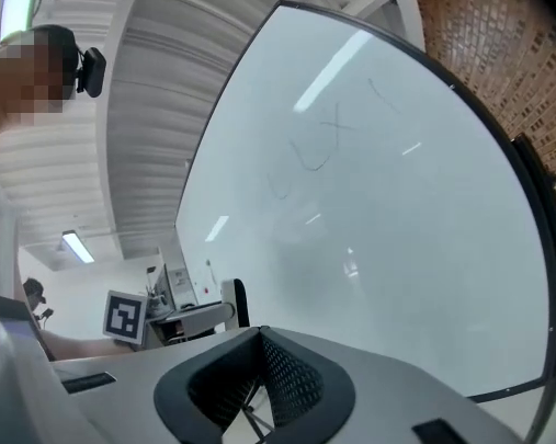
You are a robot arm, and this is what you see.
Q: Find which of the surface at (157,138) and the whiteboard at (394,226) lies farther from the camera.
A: The surface at (157,138) is the more distant one.
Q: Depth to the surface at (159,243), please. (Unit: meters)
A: It's about 3.285 meters away.
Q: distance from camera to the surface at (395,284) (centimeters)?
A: It's about 19.9 centimeters away.
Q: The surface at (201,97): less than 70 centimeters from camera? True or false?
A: False.
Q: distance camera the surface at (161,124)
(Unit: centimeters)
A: Looks like 135.3 centimeters.
